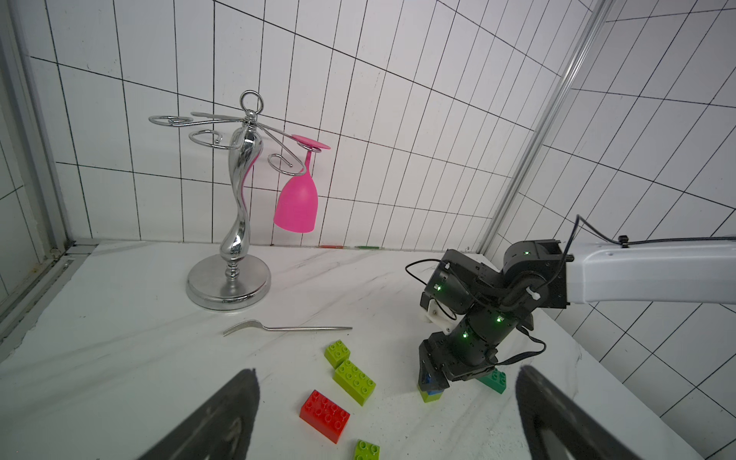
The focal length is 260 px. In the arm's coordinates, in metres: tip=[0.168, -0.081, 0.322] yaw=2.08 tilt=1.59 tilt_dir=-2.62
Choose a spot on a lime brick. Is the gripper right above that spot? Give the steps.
Lime brick: at (351, 377)
Spot straight below the gripper: below the picture
Error right in the picture ≈ 0.042 m
Error up in the picture ≈ 0.211 m
Picture right, in the arm's axes = (cos(yaw), sin(yaw)) = (cos(2.08), sin(2.08)) = (-0.487, 0.873)
Picture up, in the arm's axes = (-sin(yaw), cos(yaw)) = (-0.873, -0.487)
Move = error right × picture right + error up × picture up = 0.042 × (-0.487, 0.873) + 0.211 × (-0.873, -0.487) = (-0.205, -0.066) m
Goal = tip + move = (0.168, -0.081) + (-0.205, -0.066) = (-0.037, -0.147) m
Length of the move = √((-0.205)² + (-0.066)²) = 0.215 m
Lined up (within 0.02 m)? 0.215 ≥ 0.02, so no
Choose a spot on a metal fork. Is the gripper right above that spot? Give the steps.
Metal fork: at (251, 323)
Spot straight below the gripper: below the picture
Error right in the picture ≈ -0.142 m
Error up in the picture ≈ 0.279 m
Picture right, in the arm's axes = (cos(yaw), sin(yaw)) = (cos(2.08), sin(2.08)) = (-0.487, 0.873)
Picture up, in the arm's axes = (-sin(yaw), cos(yaw)) = (-0.873, -0.487)
Move = error right × picture right + error up × picture up = -0.142 × (-0.487, 0.873) + 0.279 × (-0.873, -0.487) = (-0.174, -0.260) m
Goal = tip + move = (0.168, -0.081) + (-0.174, -0.260) = (-0.006, -0.341) m
Length of the move = √((-0.174)² + (-0.260)²) = 0.313 m
Lined up (within 0.02 m)? 0.313 ≥ 0.02, so no
